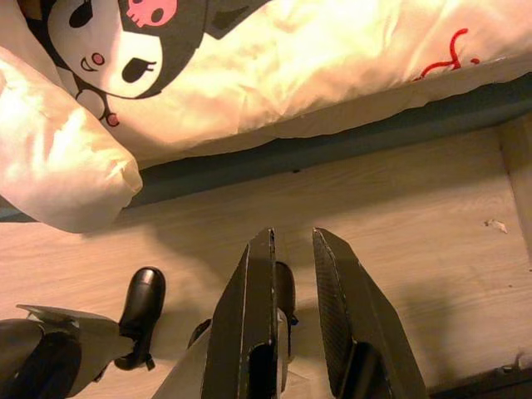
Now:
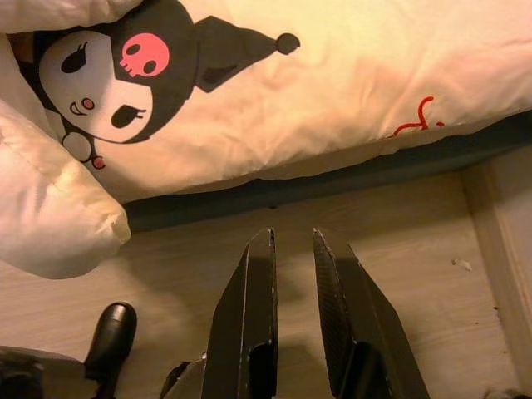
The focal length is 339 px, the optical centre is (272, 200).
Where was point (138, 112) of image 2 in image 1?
[148, 65]
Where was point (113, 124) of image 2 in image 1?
[124, 79]
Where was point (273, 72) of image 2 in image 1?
[288, 11]
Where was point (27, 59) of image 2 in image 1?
[36, 16]
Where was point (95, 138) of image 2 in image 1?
[107, 94]
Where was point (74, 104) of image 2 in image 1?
[84, 60]
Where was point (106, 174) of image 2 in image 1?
[121, 131]
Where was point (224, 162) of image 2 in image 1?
[239, 114]
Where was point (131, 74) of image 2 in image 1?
[139, 24]
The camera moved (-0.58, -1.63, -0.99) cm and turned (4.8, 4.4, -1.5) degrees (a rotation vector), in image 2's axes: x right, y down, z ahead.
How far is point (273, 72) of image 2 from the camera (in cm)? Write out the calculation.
Same point in image 1: (288, 11)
Lens distortion: small
Corrected for the turn = (288, 11) rotated by (-4.8, -4.4, 1.5) degrees = (266, 47)
Parallax in y = 47 − 72 = -25 px
Pixels from centre = 47 − 200 = -153 px
Depth = (focal length × move down − pixels from centre × move ahead) ÷ parallax = (339 × (-1.63) − (-153) × (-0.99)) ÷ (-25) = (-552.57 − 151.47) ÷ (-25) = -704.04 ÷ (-25) = 28.2 cm
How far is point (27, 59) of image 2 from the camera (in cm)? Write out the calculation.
Same point in image 1: (36, 16)
Lens distortion: too large to triangulate
Depth by eye ≈ 28.3 cm
